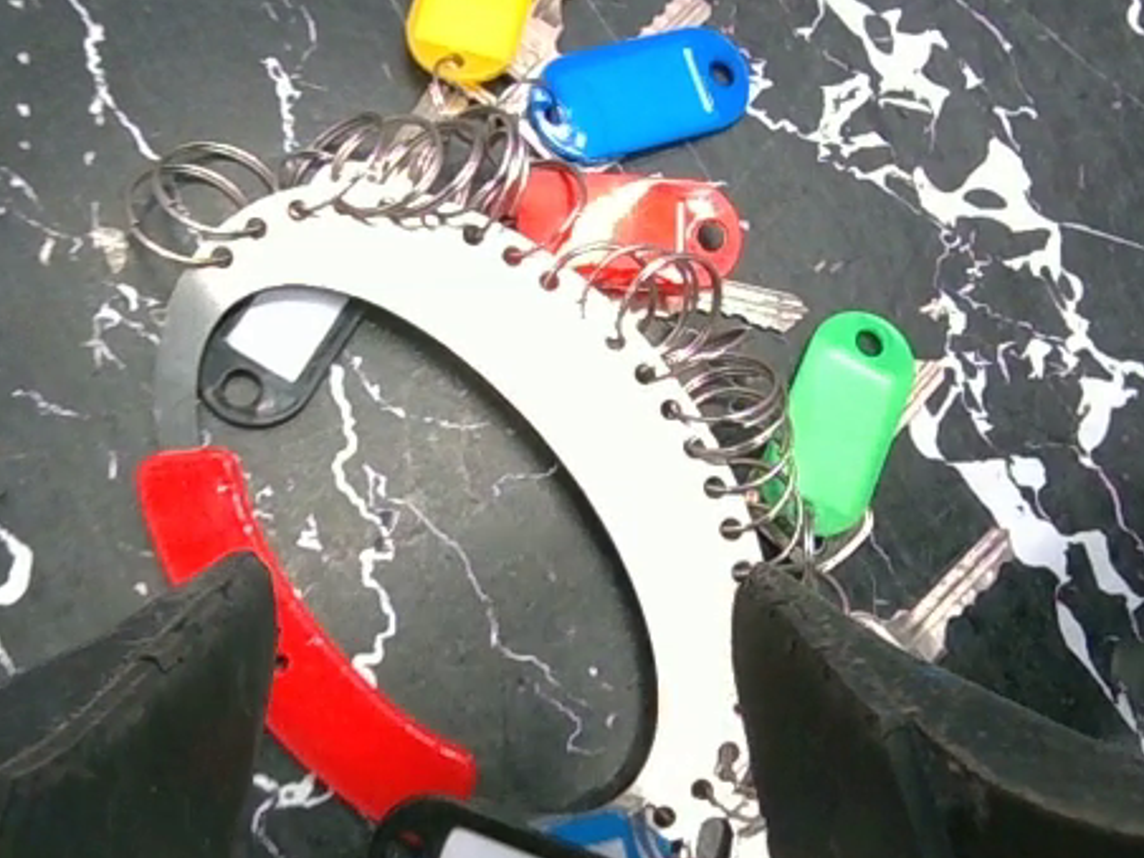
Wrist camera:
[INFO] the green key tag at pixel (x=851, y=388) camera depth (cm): 21.2
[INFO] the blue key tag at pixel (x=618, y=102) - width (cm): 2.2
